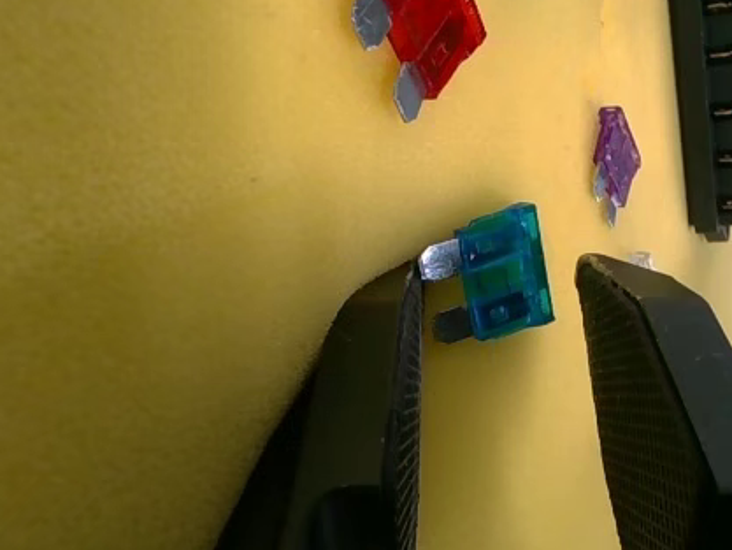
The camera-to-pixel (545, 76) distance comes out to 4.8in.
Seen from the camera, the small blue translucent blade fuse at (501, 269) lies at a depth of 3.5in.
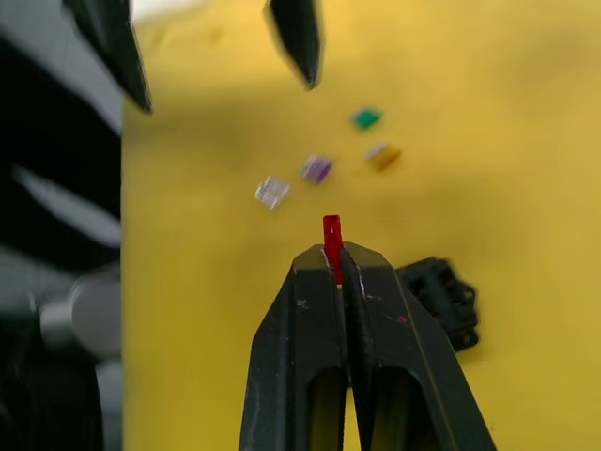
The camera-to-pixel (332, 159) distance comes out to 11.2in.
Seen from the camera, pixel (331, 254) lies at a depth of 3.6in.
